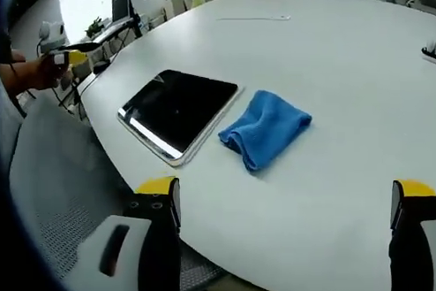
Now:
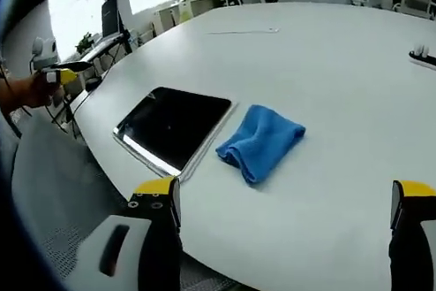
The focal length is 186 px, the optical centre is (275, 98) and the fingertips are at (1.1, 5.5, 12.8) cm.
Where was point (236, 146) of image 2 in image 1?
[238, 131]
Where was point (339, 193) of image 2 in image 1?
[342, 187]
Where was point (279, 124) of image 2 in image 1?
[284, 111]
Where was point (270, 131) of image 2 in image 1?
[275, 118]
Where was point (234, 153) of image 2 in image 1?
[236, 138]
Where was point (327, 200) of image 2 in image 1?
[329, 193]
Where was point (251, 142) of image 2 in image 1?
[254, 128]
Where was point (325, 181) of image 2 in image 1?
[328, 174]
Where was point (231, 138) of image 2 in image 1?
[236, 122]
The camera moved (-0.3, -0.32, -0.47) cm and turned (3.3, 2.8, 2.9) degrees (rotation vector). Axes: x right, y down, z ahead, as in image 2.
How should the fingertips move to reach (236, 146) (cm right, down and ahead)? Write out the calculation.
Match in image 1: (238, 131)
Lens distortion: small
With the camera's turn undone = (238, 131) rotated by (-3.3, -2.8, -2.9) degrees = (230, 145)
Disparity in x = 230 - 236 = -6 px, too small to triangulate
Depth by eye ~ 19.0 cm
Right of the camera ~ -4.2 cm
Down from the camera ~ 5.1 cm
Offset = (right, down, depth) - fingertips = (-4.2, 5.1, 19.0) - (1.1, 5.5, 12.8) = (-5.3, -0.4, 6.2) cm
Would closing now pinch that exact spot? no
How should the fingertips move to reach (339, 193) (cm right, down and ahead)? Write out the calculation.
Match in image 1: (342, 187)
Lens distortion: too large to triangulate
Depth by eye ~ 16.8 cm
Right of the camera ~ 6.7 cm
Down from the camera ~ 9.8 cm
Offset = (right, down, depth) - fingertips = (6.7, 9.8, 16.8) - (1.1, 5.5, 12.8) = (5.6, 4.3, 4.0) cm
Would closing now pinch that exact spot? no
